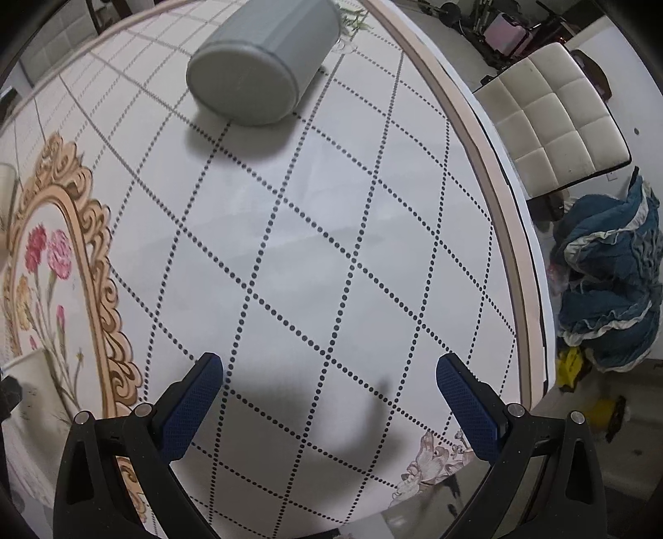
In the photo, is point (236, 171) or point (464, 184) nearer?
point (236, 171)

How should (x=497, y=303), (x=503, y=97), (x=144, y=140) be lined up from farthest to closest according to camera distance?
(x=503, y=97) → (x=497, y=303) → (x=144, y=140)

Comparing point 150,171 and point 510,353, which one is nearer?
point 150,171

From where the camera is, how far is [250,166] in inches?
6.07

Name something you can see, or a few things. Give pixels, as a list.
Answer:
- white padded chair [555,120]

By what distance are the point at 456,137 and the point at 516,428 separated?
236 mm

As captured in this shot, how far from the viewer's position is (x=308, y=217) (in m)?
0.16

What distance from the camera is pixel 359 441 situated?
0.513 feet

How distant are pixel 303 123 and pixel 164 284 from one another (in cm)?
14.9

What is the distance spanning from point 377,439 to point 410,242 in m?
0.14

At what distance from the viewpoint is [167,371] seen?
13.5cm

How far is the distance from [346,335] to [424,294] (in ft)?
0.21

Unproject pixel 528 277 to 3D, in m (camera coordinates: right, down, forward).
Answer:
(0.197, -0.004, 0.197)

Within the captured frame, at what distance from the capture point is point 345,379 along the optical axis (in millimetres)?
158

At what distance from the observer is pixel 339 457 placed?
15.3 cm

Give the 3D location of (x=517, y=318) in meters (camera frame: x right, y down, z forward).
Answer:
(0.178, 0.035, 0.192)

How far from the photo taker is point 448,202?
0.597ft

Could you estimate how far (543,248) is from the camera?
1.13 metres
